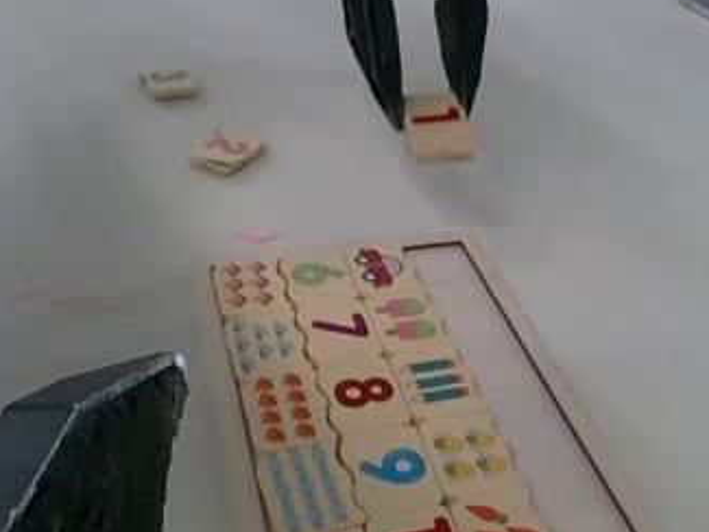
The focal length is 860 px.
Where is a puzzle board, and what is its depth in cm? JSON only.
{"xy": [319, 467], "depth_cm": 27.8}
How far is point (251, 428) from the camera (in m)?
0.29
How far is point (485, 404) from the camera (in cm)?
30.6
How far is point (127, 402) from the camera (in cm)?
8.6
